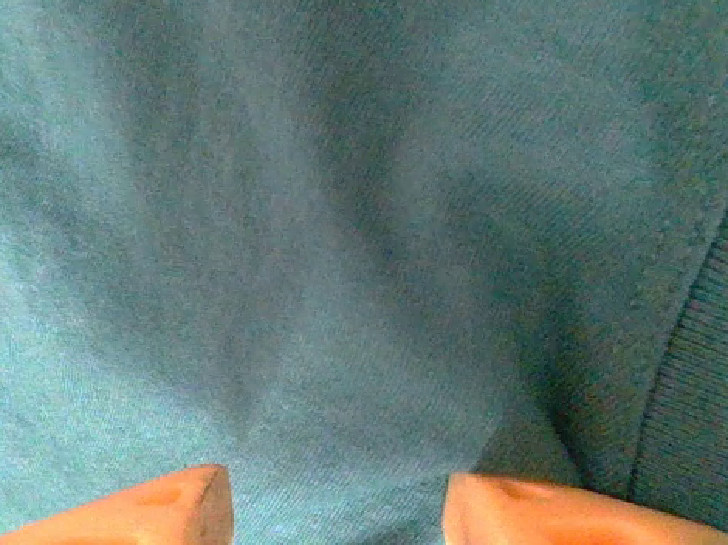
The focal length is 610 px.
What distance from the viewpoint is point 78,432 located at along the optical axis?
0.416 ft

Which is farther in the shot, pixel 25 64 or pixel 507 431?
pixel 25 64

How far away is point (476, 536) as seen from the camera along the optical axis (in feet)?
0.27

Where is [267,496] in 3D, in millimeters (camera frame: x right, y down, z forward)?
(-16, 38, 102)

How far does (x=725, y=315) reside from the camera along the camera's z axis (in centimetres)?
7.1

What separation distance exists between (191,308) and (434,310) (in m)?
0.04

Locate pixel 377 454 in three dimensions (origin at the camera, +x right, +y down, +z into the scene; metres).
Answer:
(0.002, 0.027, 0.092)

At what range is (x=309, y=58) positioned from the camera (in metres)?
0.08

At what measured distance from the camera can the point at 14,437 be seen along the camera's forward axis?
139 millimetres

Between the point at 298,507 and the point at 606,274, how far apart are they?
6.1 centimetres

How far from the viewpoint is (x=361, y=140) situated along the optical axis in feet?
0.28

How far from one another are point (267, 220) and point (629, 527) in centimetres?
6.4

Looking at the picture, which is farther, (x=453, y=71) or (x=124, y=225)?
(x=124, y=225)

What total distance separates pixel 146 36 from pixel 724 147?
0.276 ft

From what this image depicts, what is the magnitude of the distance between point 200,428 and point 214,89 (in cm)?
5.9

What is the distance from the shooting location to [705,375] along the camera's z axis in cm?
7.4

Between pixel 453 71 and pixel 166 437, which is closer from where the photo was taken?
pixel 453 71

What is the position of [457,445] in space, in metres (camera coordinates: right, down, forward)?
(0.013, 0.025, 0.087)

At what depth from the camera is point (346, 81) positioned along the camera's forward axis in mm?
83

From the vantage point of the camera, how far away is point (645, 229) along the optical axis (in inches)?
2.89
